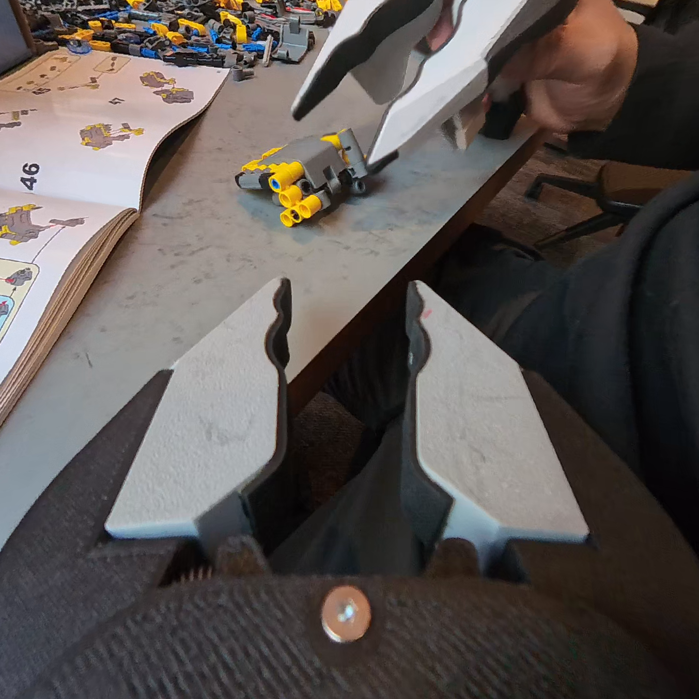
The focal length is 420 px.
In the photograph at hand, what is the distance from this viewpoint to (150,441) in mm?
78

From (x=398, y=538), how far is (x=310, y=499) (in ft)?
2.233

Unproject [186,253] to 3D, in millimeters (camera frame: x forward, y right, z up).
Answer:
(183, -72, 43)

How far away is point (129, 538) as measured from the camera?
64 mm

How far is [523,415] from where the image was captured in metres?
0.082

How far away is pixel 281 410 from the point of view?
0.274 ft

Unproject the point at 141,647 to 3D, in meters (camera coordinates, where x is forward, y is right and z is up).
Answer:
(0.049, -0.023, -0.033)

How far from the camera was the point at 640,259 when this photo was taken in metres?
0.183

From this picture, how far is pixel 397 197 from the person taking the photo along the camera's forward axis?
227mm

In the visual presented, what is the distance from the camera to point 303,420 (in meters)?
0.856

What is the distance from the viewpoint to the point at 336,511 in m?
0.163

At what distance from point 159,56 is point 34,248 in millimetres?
232

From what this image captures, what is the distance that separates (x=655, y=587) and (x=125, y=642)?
6.7 cm

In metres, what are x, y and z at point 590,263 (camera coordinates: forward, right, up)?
(0.208, 0.122, 0.044)

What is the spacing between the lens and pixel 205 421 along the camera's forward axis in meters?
0.081

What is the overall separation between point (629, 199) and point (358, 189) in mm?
247
